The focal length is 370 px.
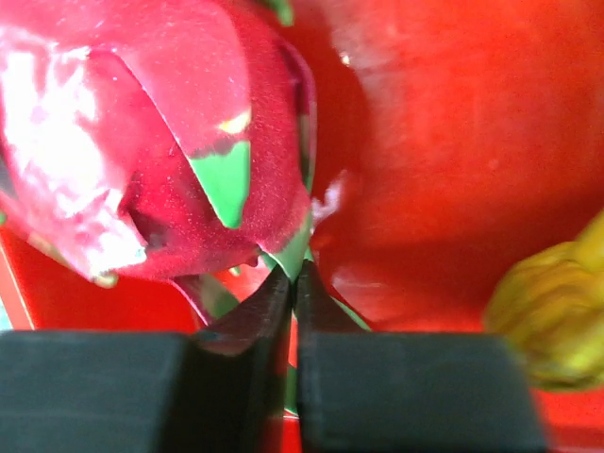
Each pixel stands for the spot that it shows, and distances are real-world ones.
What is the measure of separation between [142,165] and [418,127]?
10.0 cm

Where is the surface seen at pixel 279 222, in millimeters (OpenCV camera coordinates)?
(-9, -1, 116)

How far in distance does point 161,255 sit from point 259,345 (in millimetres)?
37

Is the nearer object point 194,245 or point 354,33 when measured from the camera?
point 194,245

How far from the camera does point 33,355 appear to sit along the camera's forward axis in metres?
0.033

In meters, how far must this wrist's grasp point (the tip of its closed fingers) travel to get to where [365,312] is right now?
0.043

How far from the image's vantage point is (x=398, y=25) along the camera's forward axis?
0.132 meters

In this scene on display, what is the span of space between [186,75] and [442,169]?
99mm

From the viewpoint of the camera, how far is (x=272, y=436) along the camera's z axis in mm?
98

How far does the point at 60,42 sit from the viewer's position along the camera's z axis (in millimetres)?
81

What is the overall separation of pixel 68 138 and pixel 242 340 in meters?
0.059

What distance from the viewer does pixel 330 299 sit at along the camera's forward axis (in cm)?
10.1

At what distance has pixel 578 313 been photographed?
0.315 ft

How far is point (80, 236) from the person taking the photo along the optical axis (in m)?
0.087

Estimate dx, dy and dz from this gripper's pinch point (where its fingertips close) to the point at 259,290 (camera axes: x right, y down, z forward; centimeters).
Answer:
(-0.9, 0.1, -4.0)

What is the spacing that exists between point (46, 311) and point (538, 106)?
18.6 centimetres

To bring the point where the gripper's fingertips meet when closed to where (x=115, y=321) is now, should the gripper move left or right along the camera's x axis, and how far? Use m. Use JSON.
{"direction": "left", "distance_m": 0.074}

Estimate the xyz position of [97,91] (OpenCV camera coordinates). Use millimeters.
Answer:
(-45, -29, 79)

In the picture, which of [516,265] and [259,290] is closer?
[259,290]

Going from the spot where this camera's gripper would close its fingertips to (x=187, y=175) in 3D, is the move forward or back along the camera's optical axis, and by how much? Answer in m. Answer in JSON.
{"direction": "back", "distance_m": 0.061}

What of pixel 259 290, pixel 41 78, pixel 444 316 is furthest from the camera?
pixel 444 316

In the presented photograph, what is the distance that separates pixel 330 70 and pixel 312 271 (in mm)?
77

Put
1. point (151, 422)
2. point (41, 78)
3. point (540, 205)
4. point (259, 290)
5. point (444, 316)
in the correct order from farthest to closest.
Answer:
point (444, 316), point (540, 205), point (259, 290), point (41, 78), point (151, 422)

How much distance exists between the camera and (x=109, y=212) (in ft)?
0.274

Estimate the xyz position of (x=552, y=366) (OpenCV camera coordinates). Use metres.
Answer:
(0.062, 0.036, 0.093)

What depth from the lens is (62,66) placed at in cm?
8.0

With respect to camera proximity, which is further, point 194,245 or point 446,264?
point 446,264
